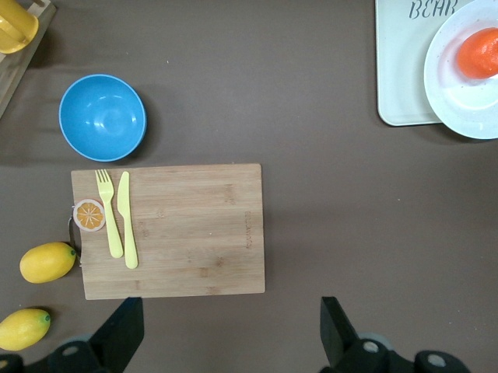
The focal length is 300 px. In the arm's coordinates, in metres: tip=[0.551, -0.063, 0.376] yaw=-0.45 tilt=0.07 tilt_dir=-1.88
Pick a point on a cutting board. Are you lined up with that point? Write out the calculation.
Cutting board: pixel (198, 214)
Where the gripper would land: (243, 192)
Offset right in the image ≈ -0.081 m
Offset up in the image ≈ -0.036 m
Image right, in the arm's axes = (cos(yaw), sin(yaw)) = (cos(-0.45), sin(-0.45)) = (0.900, -0.435)
Image up, in the arm's axes = (-sin(yaw), cos(yaw)) = (0.435, 0.900)
Move = offset right × image right + offset up × image up = -0.081 × (0.900, -0.435) + (-0.036) × (0.435, 0.900) = (-0.089, 0.003) m
Target = tip + move = (0.551, -0.063) + (-0.089, 0.003) = (0.462, -0.060) m
Length of the move = √((-0.089)² + 0.003²) = 0.089 m
Lined up (within 0.02 m)? 0.089 ≥ 0.02, so no
